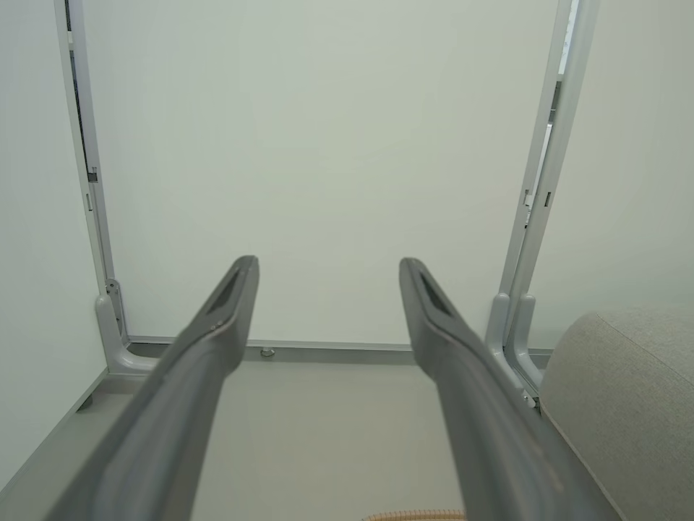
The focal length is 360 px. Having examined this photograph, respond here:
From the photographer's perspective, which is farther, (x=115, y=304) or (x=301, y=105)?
(x=115, y=304)

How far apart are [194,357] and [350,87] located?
0.749 meters

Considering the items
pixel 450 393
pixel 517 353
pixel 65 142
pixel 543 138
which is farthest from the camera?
pixel 517 353

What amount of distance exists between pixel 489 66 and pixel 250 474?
93.2cm

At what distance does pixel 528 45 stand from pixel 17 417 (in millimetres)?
1145

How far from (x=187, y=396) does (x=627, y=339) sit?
2.317ft

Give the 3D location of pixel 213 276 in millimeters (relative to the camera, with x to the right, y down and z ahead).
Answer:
(-321, 38, 833)

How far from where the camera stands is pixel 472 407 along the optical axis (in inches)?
2.71

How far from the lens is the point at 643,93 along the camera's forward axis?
2.555 ft

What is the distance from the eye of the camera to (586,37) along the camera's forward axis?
0.731m

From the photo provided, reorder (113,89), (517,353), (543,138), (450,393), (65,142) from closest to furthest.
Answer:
(450,393), (65,142), (113,89), (543,138), (517,353)

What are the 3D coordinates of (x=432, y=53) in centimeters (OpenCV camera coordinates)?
(17.4, -41.9, 71.2)

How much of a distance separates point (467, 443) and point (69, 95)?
79.0cm

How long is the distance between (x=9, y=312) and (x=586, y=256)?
1178 mm

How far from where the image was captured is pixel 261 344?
90.9 centimetres

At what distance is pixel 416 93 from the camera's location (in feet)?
2.414

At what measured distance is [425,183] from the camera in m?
0.805

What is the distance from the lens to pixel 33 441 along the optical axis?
533 mm

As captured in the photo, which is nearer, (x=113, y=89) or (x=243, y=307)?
(x=243, y=307)

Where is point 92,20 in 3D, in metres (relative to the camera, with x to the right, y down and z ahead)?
(-0.494, -0.469, 0.616)

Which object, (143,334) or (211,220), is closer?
(211,220)

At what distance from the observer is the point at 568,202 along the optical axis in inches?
33.50

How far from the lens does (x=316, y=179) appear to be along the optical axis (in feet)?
2.546
